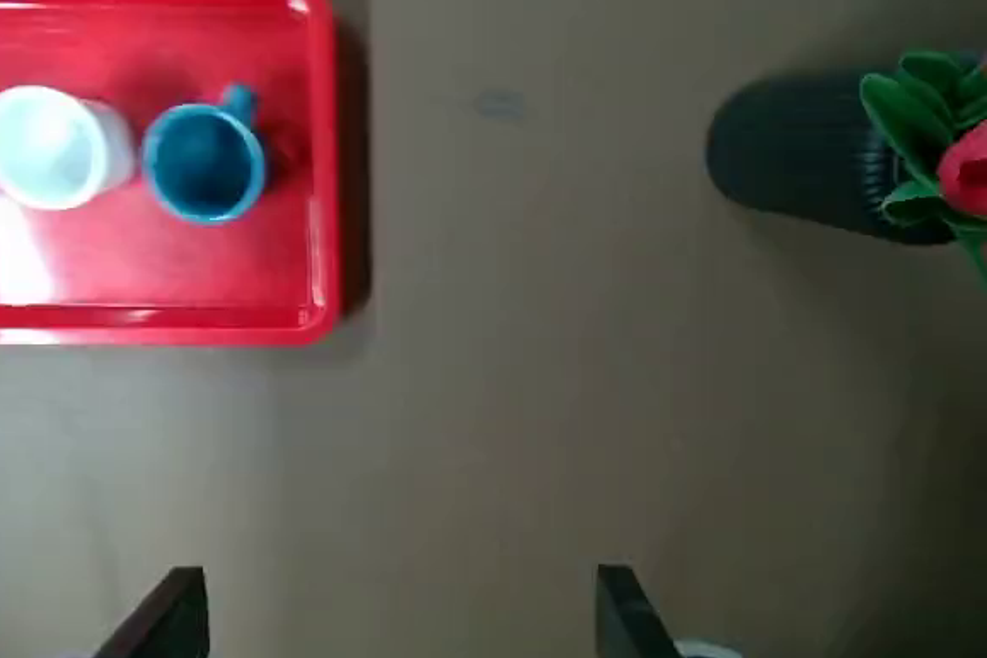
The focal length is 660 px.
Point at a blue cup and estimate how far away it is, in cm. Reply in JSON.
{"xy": [205, 166], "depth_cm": 48.2}
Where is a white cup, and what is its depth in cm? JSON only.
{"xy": [53, 149], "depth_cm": 46.6}
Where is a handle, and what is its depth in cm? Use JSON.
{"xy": [239, 99], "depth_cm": 43.2}
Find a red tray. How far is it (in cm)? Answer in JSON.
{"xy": [140, 34], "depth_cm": 46.5}
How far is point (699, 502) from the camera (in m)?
0.595
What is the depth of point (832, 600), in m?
0.634
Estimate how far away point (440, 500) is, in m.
0.586
